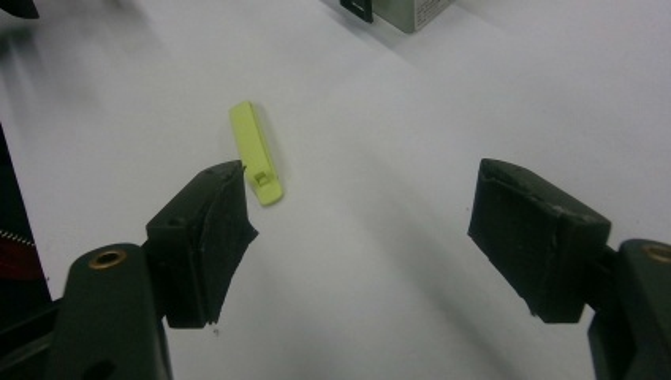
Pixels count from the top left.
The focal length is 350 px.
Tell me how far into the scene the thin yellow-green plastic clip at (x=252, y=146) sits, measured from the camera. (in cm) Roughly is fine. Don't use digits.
Eighteen centimetres.
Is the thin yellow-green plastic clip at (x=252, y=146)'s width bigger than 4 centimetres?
No.
